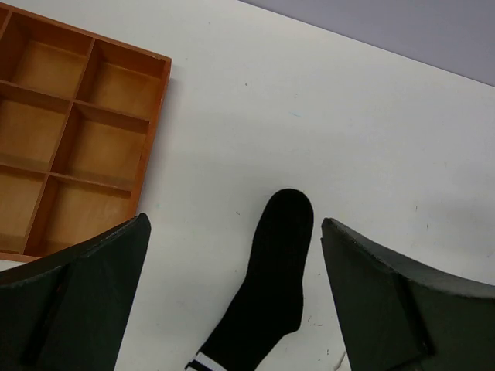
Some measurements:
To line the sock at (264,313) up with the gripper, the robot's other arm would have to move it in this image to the left.
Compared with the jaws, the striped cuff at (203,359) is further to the left in the image.
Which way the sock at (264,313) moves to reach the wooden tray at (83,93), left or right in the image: left.
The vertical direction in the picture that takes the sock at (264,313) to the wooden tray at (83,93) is up.
